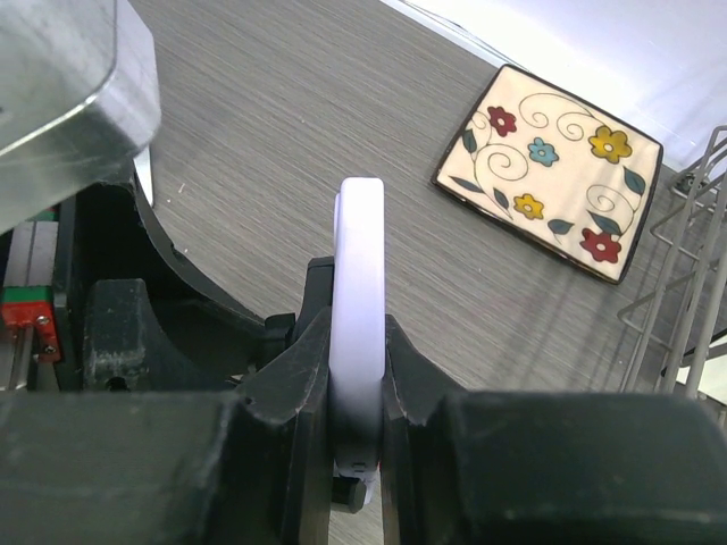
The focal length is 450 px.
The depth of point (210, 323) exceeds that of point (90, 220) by 3.8 cm.
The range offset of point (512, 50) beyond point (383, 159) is 10.5 cm.
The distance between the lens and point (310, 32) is 52.8 cm.
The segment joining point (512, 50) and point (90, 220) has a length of 59.1 cm.
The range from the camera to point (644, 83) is 51.2 cm.
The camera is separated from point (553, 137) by 49.8 cm.
